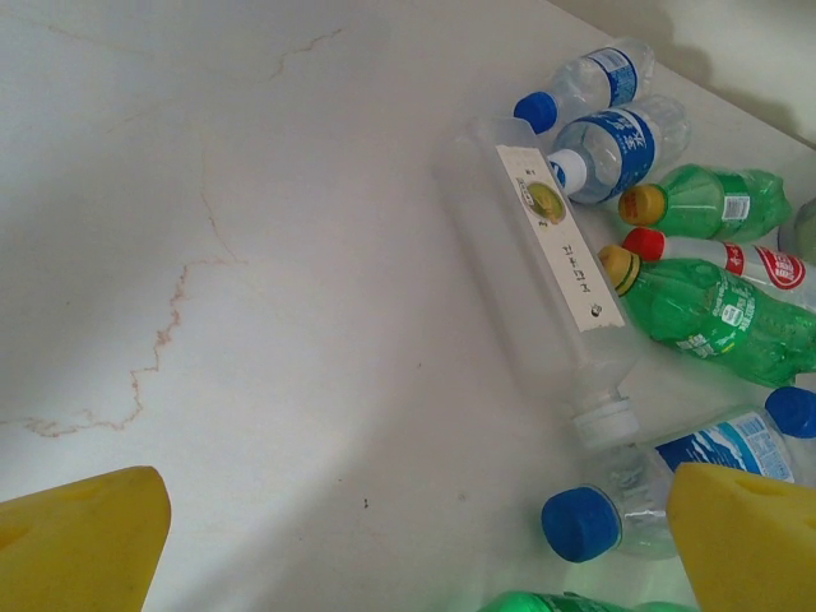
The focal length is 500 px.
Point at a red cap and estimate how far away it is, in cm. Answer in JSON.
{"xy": [644, 241], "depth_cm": 36.1}
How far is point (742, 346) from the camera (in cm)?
31.7
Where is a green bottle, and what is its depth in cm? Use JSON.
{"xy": [698, 200], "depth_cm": 36.8}
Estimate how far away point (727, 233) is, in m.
0.384
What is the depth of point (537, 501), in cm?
26.4
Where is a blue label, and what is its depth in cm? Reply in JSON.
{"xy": [630, 133], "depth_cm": 35.0}
